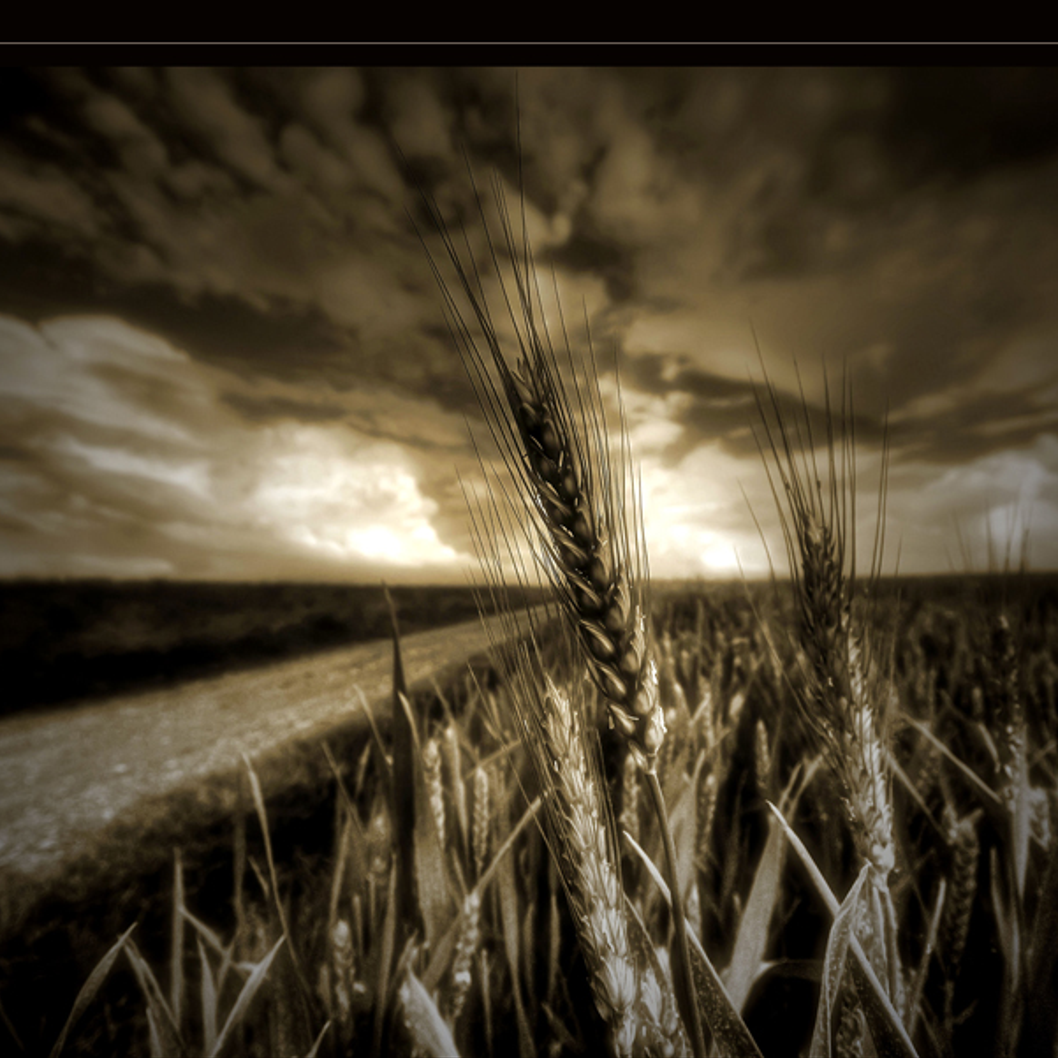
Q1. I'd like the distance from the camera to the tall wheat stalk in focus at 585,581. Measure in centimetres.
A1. approximately 14.4 centimetres

